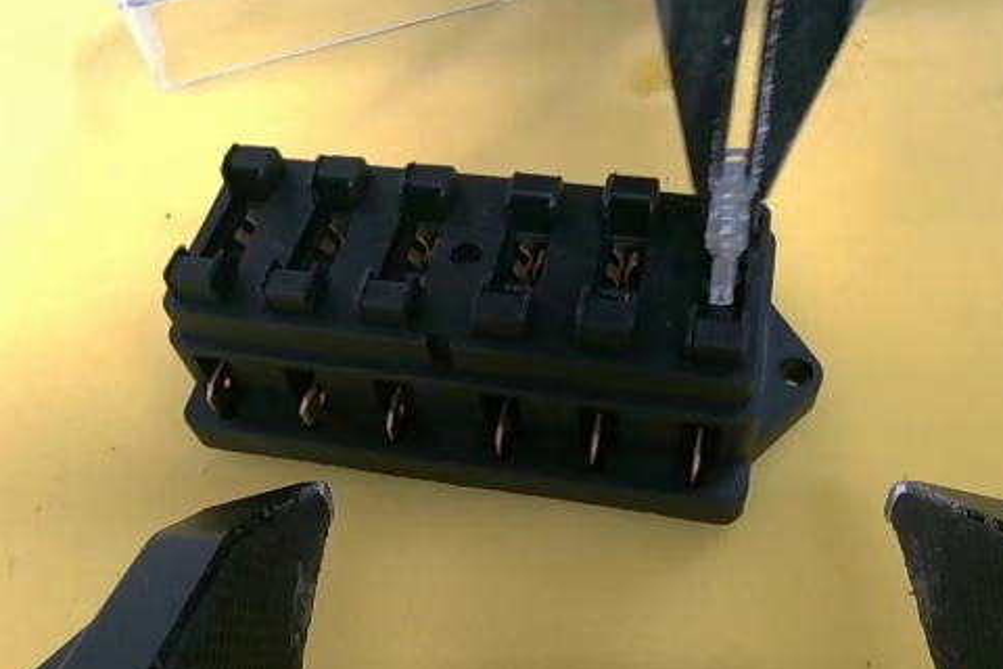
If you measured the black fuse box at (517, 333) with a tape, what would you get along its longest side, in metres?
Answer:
Approx. 0.113 m.
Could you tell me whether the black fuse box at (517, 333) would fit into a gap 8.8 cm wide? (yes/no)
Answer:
Yes.
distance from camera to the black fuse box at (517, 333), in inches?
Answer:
Approx. 4.8 in.
